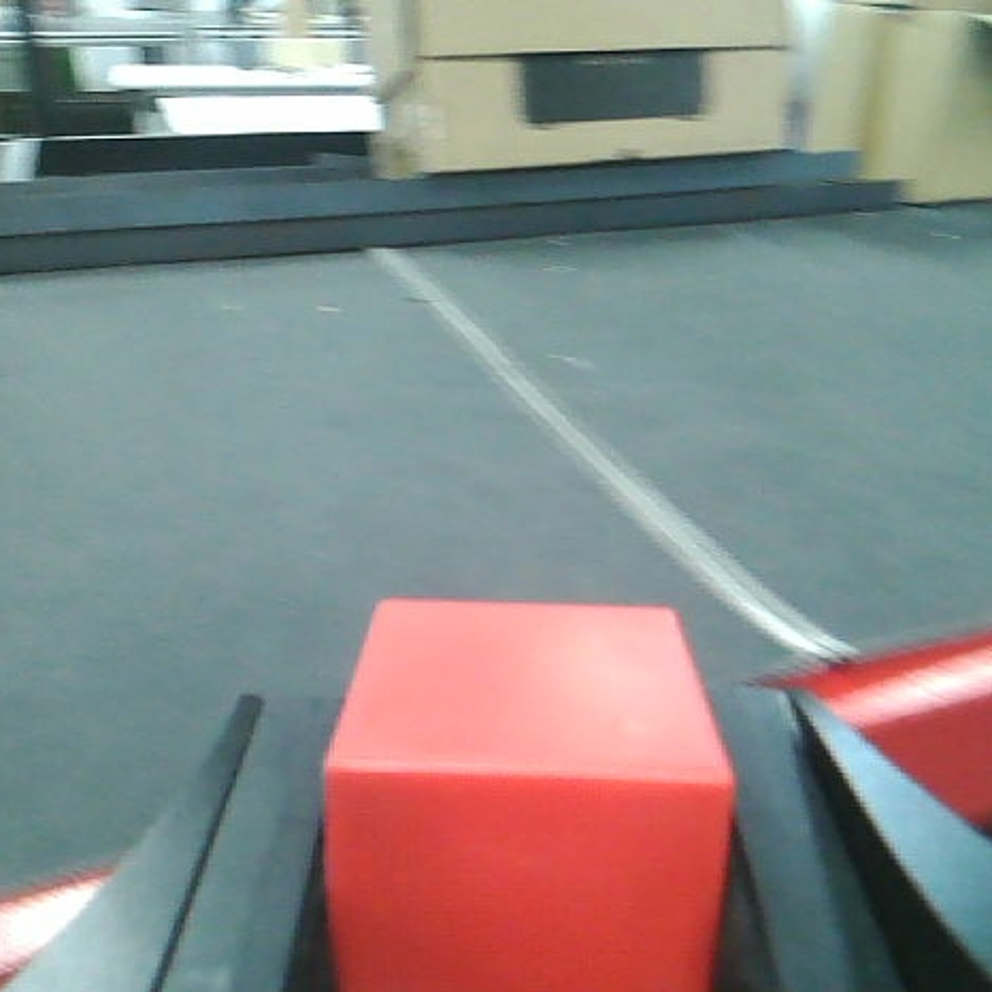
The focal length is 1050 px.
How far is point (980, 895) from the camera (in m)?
0.079
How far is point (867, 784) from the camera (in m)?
0.092
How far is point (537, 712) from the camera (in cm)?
9.0
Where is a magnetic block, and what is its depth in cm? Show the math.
Position in the image: (528, 799)
Edge pixels: (323, 808), (732, 817)
Size in pixels = √((732 - 323)² + (817 - 808)²) = 409 px
Actual size ≈ 3.4 cm
Depth = focal length × actual size / size in pixels = 1050 × 3.4 / 409 = 8.7 cm
